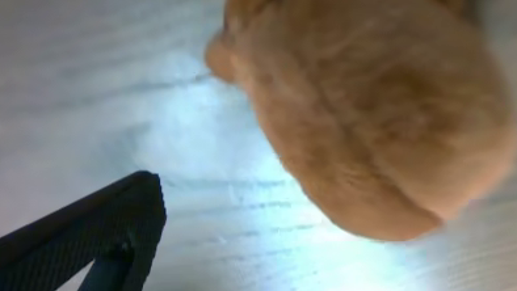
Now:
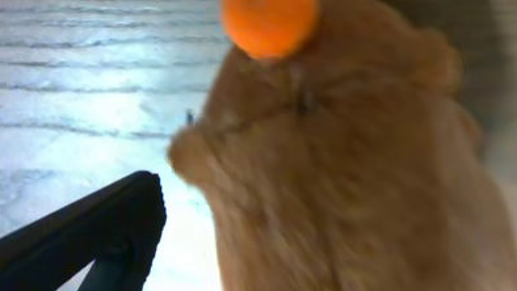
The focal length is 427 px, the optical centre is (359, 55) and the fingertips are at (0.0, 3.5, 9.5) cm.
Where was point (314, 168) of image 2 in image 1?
[294, 33]
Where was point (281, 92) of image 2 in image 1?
out of view
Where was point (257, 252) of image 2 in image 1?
[271, 100]
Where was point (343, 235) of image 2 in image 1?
[323, 69]
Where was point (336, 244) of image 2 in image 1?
[319, 76]
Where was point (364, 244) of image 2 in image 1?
[340, 71]
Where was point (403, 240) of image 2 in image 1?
[368, 62]
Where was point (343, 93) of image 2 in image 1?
out of view
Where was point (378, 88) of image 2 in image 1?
out of view
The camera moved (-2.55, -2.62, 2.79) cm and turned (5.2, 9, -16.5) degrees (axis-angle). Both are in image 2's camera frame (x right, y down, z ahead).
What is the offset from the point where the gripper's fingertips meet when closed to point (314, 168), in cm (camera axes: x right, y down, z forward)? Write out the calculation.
In image 1: (294, 33)
Lens distortion: small
Corrected for the turn = (294, 33) rotated by (-5.2, -9, 16.5) degrees = (228, 43)
Parallax in y = 43 - 168 = -125 px
Pixels from centre = 43 - 55 = -12 px
Depth = (focal length * move down - pixels from centre * move ahead) / parallax = (427 * (-2.62) - (-12) * 2.79) / (-125) = (-1118.74 - (-33.48)) / (-125) = -1085.26 / (-125) = 8.7 cm
Right of the camera = (x - centre x) * depth / focal length = (314 - 359) * 8.7 / 427 = -0.9 cm
Down from the camera = (y - centre y) * depth / focal length = (168 - 55) * 8.7 / 427 = 2.3 cm
Offset = (right, down, depth) - fingertips = (-0.9, 2.3, 8.7) - (0.0, 3.5, 9.5) = (-0.9, -1.2, -0.8) cm
Between the fingers? maybe
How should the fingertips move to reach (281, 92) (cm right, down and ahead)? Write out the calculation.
In image 1: out of view, so can't triangulate
Depth ~ 9.4 cm
Right of the camera = (x - centre x) * depth / focal length = (281 - 359) * 9.4 / 427 = -1.7 cm
Down from the camera = (y - centre y) * depth / focal length = (92 - 55) * 9.4 / 427 = 0.8 cm
Offset = (right, down, depth) - fingertips = (-1.7, 0.8, 9.4) - (0.0, 3.5, 9.5) = (-1.7, -2.7, -0.1) cm
Between the fingers? no
